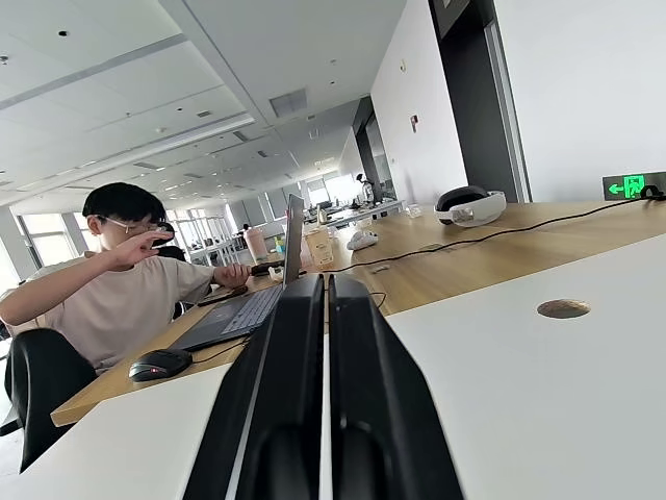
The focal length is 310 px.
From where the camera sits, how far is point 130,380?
1.773ft

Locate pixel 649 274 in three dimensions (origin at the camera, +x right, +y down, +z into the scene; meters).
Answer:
(0.359, 0.007, 0.356)

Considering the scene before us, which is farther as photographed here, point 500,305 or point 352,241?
point 352,241

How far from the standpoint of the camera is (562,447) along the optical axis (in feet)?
0.634

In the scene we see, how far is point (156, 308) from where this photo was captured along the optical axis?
3.003ft

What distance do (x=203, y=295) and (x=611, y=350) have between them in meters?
1.070

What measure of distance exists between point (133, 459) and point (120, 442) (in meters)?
0.056

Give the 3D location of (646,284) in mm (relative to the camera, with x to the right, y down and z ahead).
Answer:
(338, 18, 339)

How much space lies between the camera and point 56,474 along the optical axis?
32.9 cm

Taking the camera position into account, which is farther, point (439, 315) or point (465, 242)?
point (465, 242)

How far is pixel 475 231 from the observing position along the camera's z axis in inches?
32.18

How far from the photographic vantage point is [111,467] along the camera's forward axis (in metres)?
0.313

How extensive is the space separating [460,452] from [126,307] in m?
0.924

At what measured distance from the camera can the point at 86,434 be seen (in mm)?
395

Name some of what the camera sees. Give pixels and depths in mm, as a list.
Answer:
- wooden desk (469, 260): 616 mm

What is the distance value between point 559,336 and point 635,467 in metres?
0.149

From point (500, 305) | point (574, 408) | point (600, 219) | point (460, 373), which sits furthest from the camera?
point (600, 219)

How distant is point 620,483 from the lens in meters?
0.162
